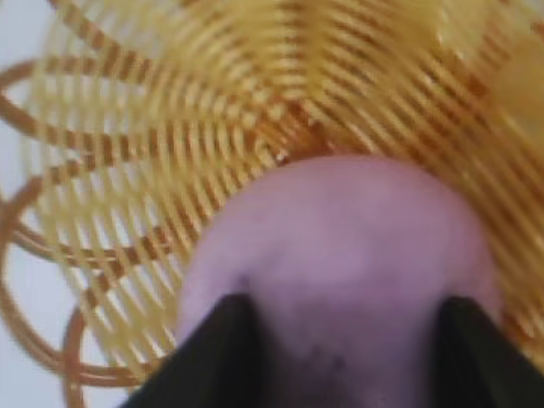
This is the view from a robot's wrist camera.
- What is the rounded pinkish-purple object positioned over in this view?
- It is over a yellow woven basket with brown looped edging.
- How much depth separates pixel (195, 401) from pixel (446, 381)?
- approximately 0.9 inches
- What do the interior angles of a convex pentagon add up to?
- 540 degrees
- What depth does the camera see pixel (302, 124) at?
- approximately 6.1 inches
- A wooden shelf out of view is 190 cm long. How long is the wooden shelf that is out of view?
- The wooden shelf is 190 cm long.
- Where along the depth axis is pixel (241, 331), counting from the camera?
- approximately 4.4 inches
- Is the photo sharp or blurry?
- The photo is blurry, with soft edges and little fine detail.
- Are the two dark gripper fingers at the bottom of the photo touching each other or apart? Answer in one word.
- Apart
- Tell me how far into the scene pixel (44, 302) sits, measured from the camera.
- approximately 8.2 inches
